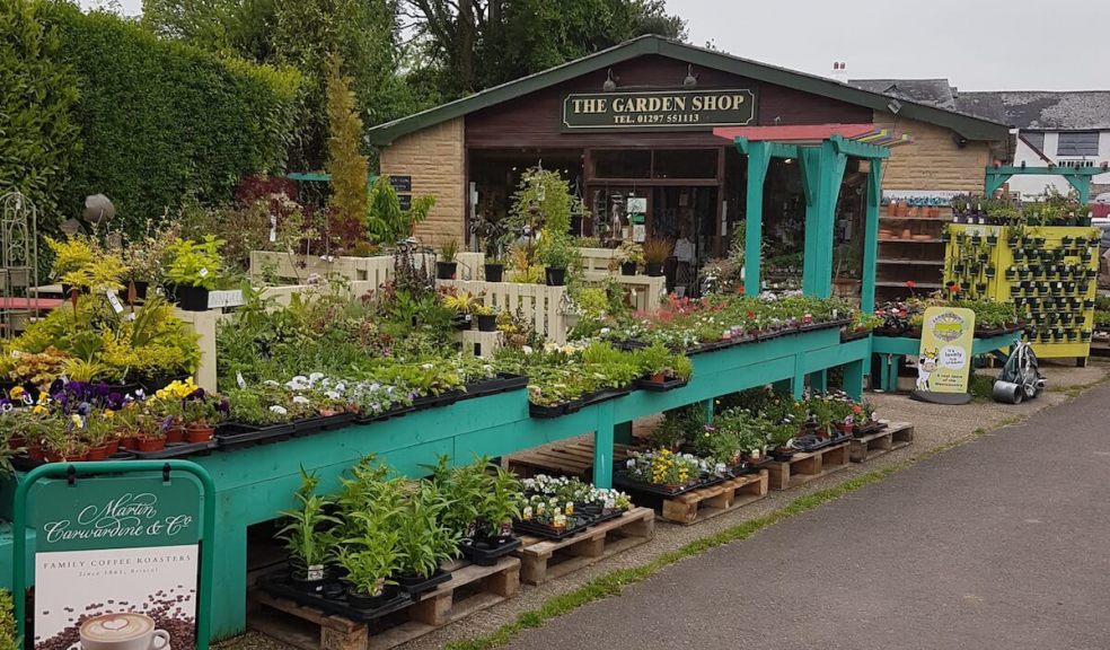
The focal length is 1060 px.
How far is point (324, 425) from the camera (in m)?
5.180
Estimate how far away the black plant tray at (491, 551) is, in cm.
566.8
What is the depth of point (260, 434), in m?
4.910
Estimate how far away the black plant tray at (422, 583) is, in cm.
510.7
